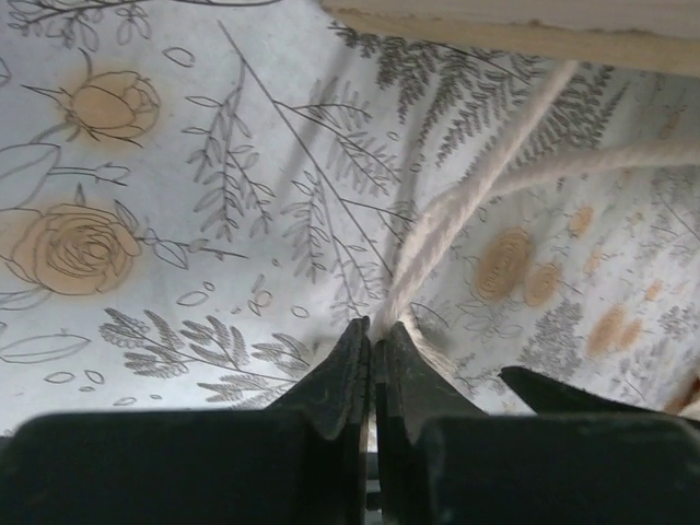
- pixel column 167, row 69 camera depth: 4.8 in
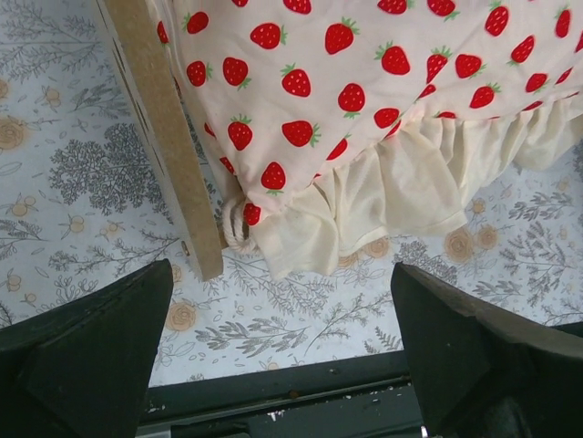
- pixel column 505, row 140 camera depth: 13.0 in
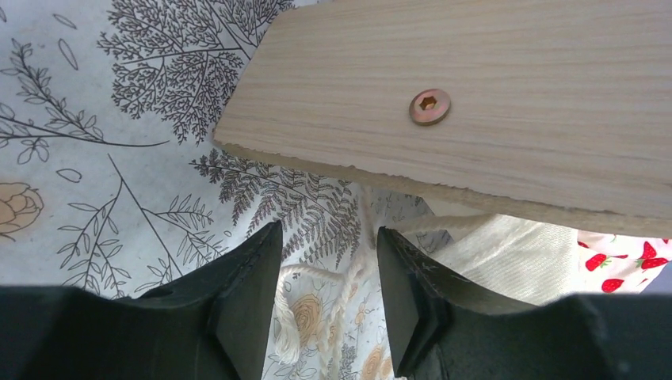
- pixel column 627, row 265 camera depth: 9.6 in
